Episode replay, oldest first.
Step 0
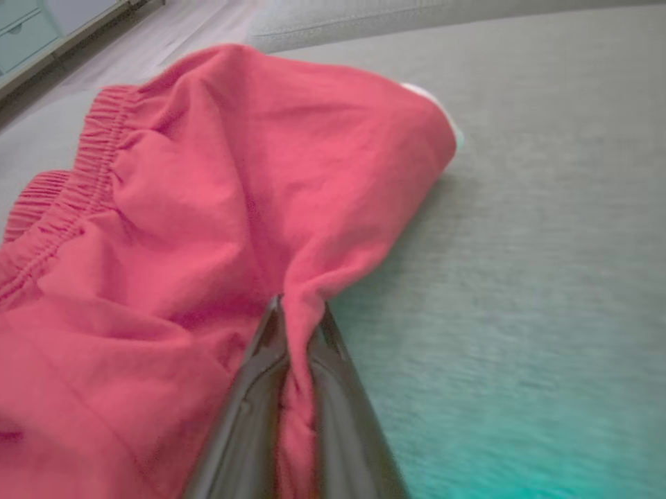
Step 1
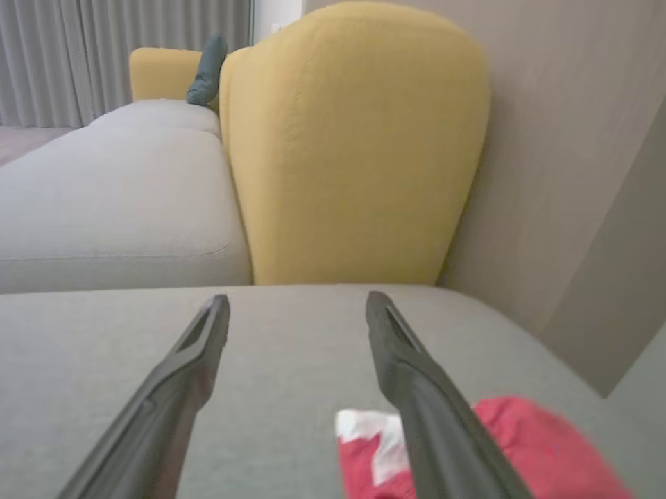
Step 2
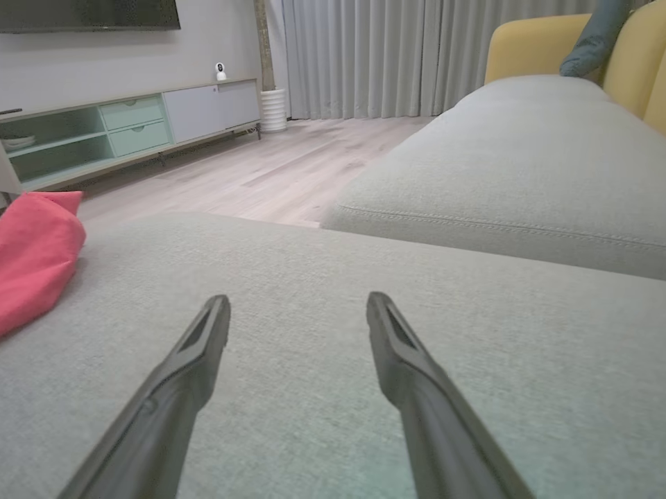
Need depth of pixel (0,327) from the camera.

0.212 m.

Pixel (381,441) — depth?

Its depth is about 0.141 m.

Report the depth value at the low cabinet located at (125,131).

The depth is 1.996 m.

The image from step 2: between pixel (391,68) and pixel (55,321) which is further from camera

That would be pixel (391,68).

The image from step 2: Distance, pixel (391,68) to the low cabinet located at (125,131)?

Around 2.528 m, point to point.

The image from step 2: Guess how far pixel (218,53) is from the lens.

Close to 2.943 m.

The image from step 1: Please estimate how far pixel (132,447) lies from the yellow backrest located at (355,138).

About 0.425 m apart.

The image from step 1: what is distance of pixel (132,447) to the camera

Roughly 0.054 m.

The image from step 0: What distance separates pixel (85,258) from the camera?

It's 0.100 m away.

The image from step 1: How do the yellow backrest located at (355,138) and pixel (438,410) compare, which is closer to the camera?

The nearer one is pixel (438,410).

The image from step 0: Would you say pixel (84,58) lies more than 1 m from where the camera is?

Yes.

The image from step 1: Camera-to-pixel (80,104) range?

Maybe 2.934 m.

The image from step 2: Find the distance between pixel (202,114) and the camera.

Somewhere near 2.494 m.

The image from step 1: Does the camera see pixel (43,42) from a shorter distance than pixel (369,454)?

No.

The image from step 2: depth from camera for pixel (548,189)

Depth: 0.481 m.

